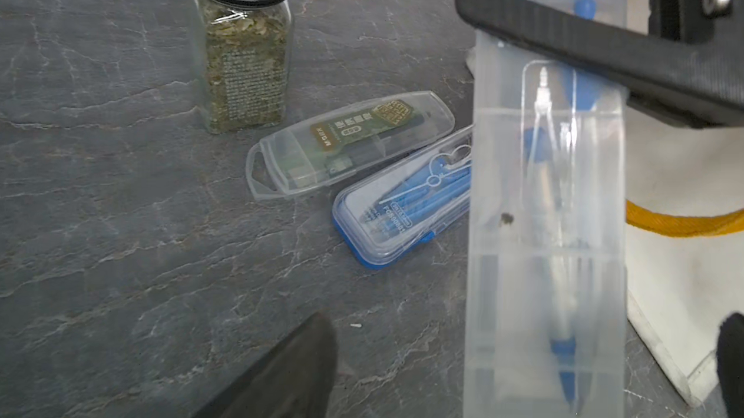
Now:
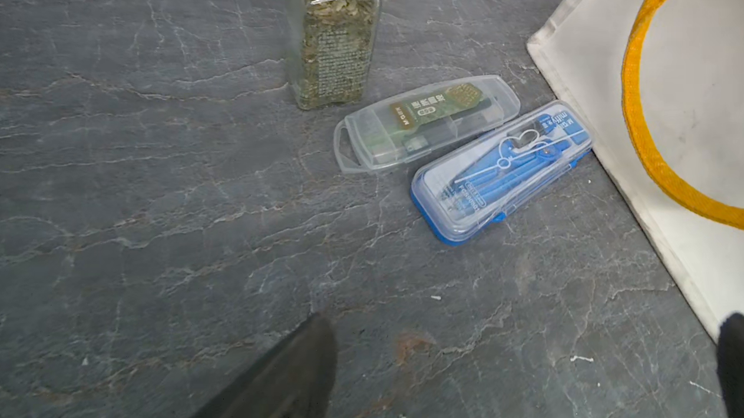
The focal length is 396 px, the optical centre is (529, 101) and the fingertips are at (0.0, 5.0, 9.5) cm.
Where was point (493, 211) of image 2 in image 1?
[421, 230]
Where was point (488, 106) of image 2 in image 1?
[419, 123]
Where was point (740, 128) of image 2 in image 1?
[666, 136]
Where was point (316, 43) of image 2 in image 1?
[221, 65]
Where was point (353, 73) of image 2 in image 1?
[267, 94]
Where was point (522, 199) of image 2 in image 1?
[453, 217]
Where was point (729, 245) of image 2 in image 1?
[659, 251]
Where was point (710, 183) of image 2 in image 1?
[641, 191]
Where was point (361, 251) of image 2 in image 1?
[274, 282]
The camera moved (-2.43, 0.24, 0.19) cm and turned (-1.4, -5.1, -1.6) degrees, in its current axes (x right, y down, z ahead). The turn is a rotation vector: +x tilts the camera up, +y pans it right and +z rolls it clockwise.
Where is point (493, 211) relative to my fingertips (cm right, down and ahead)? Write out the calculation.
Same point in image 1: (421, 230)
Lens distortion: small
With the camera's turn undone = (421, 230) rotated by (1.4, 5.1, 1.6) degrees = (455, 214)
Disparity in x = 455 - 493 = -38 px
Pixels from centre = 455 - 529 = -74 px
Depth = (focal length * move right - pixels from centre * move ahead) / disparity = (396 * (-2.43) - (-74) * 0.19) / (-38) = (-962.28 - (-14.06)) / (-38) = -948.22 / (-38) = 25.0 cm
Right of the camera: about -2.2 cm
Down from the camera: about 6.4 cm
From the fingertips = (right, down, depth) - fingertips = (-2.2, 6.4, 25.0) - (0.0, 5.0, 9.5) = (-2.2, 1.4, 15.5) cm
Between the fingers? no
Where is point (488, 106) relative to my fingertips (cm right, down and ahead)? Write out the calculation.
Same point in image 1: (419, 123)
Lens distortion: small
With the camera's turn undone = (419, 123) rotated by (1.4, 5.1, 1.6) degrees = (456, 110)
Disparity in x = 456 - 488 = -32 px
Pixels from centre = 456 - 529 = -73 px
Depth = (focal length * move right - pixels from centre * move ahead) / disparity = (396 * (-2.43) - (-73) * 0.19) / (-32) = (-962.28 - (-13.87)) / (-32) = -948.41 / (-32) = 29.6 cm
Right of the camera = (x - centre x) * depth / focal length = (488 - 529) * 29.6 / 396 = -3.1 cm
Down from the camera = (y - centre y) * depth / focal length = (106 - 101) * 29.6 / 396 = 0.4 cm
From the fingertips = (right, down, depth) - fingertips = (-3.1, 0.4, 29.6) - (0.0, 5.0, 9.5) = (-3.1, -4.6, 20.1) cm
Between the fingers? no
